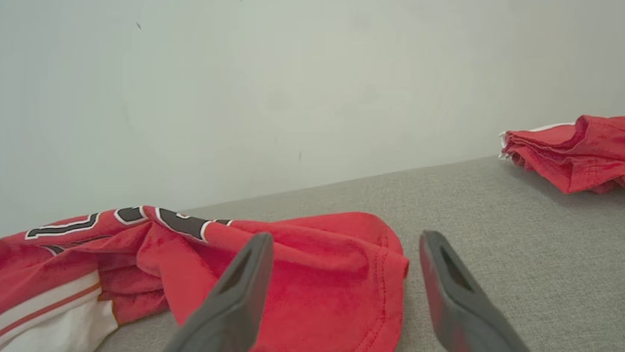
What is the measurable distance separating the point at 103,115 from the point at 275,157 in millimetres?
295

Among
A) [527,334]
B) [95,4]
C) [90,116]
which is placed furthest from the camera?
[90,116]

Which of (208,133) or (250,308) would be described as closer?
(250,308)

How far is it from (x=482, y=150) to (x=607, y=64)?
0.219 meters

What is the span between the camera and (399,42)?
22.45 inches

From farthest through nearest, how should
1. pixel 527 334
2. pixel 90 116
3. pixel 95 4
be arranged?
1. pixel 90 116
2. pixel 95 4
3. pixel 527 334

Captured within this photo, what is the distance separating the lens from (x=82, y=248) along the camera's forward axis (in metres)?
0.280

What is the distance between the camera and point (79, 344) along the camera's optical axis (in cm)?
26.7

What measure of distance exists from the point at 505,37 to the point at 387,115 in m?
0.205

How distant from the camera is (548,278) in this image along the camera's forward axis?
0.738 ft

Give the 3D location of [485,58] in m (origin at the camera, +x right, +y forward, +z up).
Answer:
(0.262, 0.557, 0.179)

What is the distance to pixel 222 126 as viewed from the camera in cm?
65.6

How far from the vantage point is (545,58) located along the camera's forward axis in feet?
1.780

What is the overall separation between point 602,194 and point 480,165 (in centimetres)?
14.4

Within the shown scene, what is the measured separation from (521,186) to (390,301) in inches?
9.34

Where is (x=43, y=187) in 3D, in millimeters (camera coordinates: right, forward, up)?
(-503, 751, -24)

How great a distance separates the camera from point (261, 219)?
1.357ft

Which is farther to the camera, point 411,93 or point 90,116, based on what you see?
point 90,116

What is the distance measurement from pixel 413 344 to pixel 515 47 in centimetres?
51.0

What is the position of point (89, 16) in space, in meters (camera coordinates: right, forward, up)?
(-0.332, 0.630, 0.237)

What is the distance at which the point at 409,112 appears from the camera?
601 millimetres

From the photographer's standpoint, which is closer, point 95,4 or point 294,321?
point 294,321

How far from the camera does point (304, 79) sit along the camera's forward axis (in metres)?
0.609
